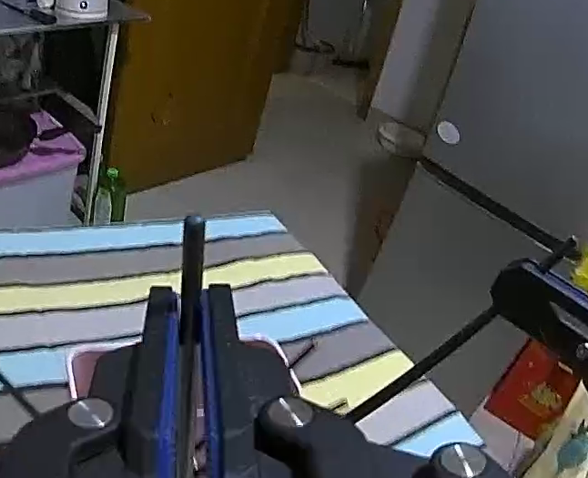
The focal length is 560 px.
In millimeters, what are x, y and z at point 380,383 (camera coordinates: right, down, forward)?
(93, 152, 574)

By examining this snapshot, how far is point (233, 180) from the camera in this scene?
7.423 feet

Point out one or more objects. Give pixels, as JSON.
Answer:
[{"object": "pink holder", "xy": [80, 372]}, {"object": "black chopstick", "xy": [192, 259]}]

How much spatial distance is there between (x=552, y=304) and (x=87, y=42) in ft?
5.444

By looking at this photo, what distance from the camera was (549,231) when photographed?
121.6 cm

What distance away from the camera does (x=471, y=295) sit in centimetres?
138.5

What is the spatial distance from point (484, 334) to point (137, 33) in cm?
131.7

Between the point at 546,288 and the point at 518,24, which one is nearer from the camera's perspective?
the point at 546,288

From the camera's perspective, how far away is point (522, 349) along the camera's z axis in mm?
1431

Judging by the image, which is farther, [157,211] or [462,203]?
[157,211]

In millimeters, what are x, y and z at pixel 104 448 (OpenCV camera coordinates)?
(-27, 32, 77)

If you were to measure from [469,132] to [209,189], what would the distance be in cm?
116.8

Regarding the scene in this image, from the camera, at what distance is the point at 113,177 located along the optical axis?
1644 mm

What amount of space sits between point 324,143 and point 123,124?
1.334 metres

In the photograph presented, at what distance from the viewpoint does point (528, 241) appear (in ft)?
4.091

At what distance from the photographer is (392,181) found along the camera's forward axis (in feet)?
8.890

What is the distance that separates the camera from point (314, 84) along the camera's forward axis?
3598mm

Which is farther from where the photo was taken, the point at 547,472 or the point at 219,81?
the point at 219,81
